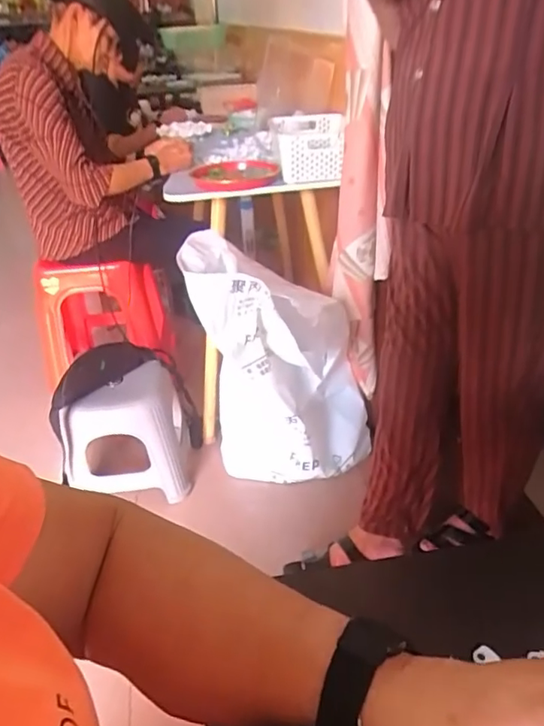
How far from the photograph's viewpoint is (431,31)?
2.418 feet

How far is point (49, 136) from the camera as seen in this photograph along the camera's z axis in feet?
4.081

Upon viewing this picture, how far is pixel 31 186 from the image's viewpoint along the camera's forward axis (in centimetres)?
140.0

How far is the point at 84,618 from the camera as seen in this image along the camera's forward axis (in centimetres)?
29.3

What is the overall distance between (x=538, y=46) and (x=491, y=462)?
2.393ft

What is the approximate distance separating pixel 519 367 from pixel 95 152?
1172 millimetres

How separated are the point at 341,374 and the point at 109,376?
636mm

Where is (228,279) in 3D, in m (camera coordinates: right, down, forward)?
(-0.097, -0.184, 1.193)

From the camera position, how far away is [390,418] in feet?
3.742

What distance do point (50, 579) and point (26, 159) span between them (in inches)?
51.91

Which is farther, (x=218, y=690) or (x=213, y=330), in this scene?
(x=213, y=330)

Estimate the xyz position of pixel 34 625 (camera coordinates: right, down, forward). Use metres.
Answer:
(-0.107, 0.119, 0.244)

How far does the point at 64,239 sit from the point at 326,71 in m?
0.909

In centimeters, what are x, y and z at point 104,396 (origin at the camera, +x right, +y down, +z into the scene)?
(-41.1, 8.2, 132.0)

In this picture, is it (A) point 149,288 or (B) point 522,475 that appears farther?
(A) point 149,288

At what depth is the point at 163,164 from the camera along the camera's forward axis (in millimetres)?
1449

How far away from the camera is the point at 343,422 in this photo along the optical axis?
4.989ft

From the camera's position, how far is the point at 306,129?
154.9 cm

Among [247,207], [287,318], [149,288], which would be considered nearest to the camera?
[287,318]

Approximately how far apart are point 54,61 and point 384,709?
143.7cm

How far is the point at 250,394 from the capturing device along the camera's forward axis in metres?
1.373

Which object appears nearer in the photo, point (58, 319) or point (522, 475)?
point (522, 475)

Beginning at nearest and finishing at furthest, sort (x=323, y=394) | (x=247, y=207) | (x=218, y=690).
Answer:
(x=218, y=690), (x=323, y=394), (x=247, y=207)
